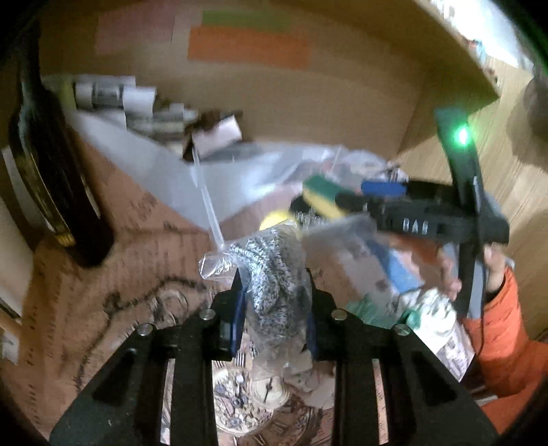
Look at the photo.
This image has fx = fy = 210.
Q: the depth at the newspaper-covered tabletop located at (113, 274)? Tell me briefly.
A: About 0.183 meters from the camera.
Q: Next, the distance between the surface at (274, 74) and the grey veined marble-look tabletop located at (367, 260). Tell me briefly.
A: No grey veined marble-look tabletop in view, so I can't say.
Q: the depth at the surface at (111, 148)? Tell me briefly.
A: Its depth is about 0.171 meters.
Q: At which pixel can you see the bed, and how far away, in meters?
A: This image doesn't seem to have a bed in it.
